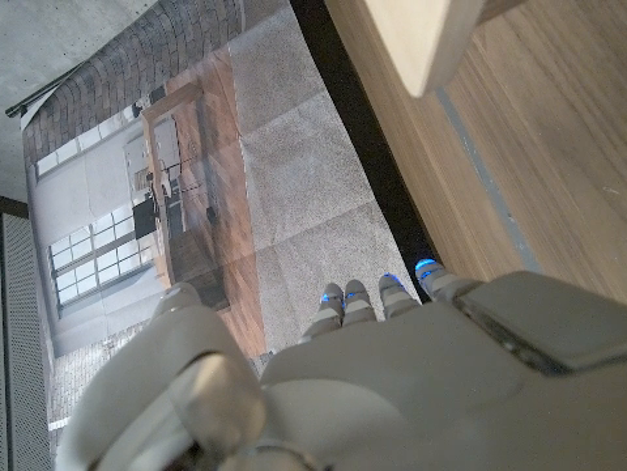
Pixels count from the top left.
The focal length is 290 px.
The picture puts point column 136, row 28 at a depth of 73.8 cm.
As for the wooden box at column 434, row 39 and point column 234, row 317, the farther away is point column 234, row 317.
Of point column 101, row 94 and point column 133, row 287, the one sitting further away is point column 101, row 94.
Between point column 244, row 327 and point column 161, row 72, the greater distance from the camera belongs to point column 161, row 72.
